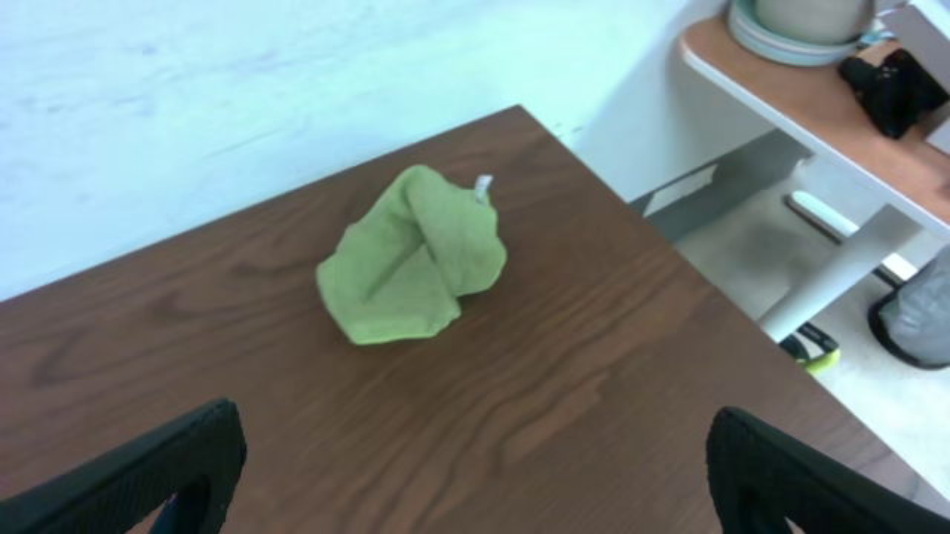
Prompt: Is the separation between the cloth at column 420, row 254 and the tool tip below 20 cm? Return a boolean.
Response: false

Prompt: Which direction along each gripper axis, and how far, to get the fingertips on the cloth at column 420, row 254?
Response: left: 4.4 cm; down: 9.1 cm; forward: 30.4 cm

